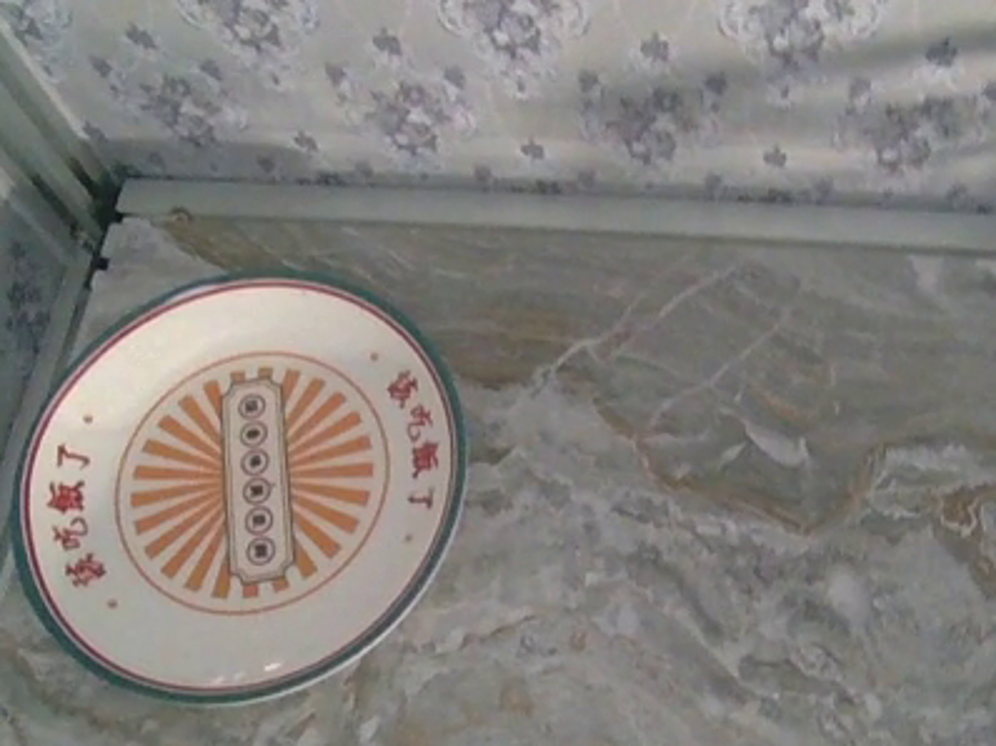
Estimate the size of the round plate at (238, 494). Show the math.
True size ~ 19.5 cm
Edges: (18, 490), (461, 490)
Size in the image = 461 - 18 = 443 px
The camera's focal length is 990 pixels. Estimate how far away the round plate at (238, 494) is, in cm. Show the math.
Distance = focal length * true size / size in the image = 990 * 19.5 / 443 = 43.6 cm
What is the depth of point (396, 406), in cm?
43.5
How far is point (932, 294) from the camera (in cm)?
44.6
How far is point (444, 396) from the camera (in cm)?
42.2
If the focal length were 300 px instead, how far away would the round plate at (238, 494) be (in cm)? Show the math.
Distance = focal length * true size / size in the image = 300 * 19.5 / 443 = 13.2 cm
